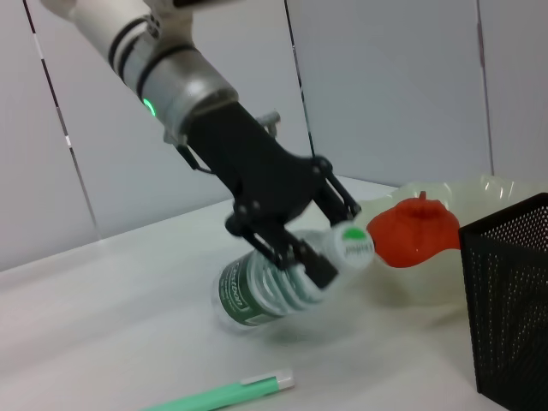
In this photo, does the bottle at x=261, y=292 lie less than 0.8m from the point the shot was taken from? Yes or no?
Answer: yes
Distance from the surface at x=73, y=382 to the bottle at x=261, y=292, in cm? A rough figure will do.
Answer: 19cm
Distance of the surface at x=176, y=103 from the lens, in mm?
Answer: 345mm
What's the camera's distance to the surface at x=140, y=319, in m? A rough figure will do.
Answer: 0.52m
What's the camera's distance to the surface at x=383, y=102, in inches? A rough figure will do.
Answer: 30in
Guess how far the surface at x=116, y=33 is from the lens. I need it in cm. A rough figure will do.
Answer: 36cm
